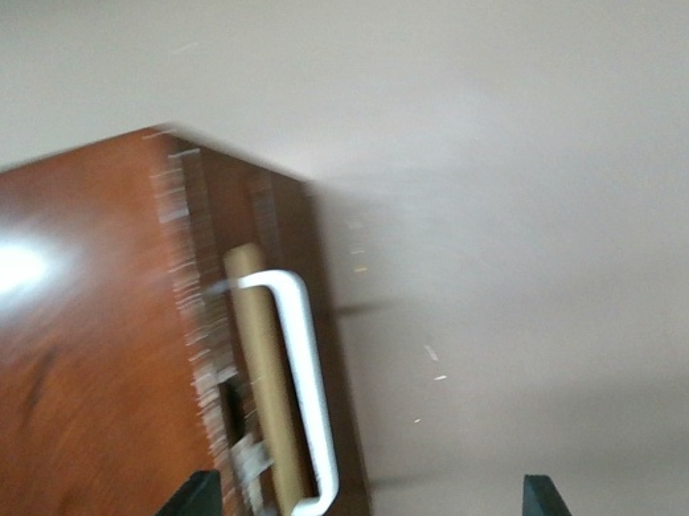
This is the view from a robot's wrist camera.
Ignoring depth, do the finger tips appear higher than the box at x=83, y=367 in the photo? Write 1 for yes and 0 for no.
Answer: 0
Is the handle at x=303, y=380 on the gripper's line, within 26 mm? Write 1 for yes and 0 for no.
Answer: 0
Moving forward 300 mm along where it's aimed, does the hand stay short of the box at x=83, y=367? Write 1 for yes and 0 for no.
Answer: 0
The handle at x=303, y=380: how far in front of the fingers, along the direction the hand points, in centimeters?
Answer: roughly 16.5 cm
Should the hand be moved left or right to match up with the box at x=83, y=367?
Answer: left
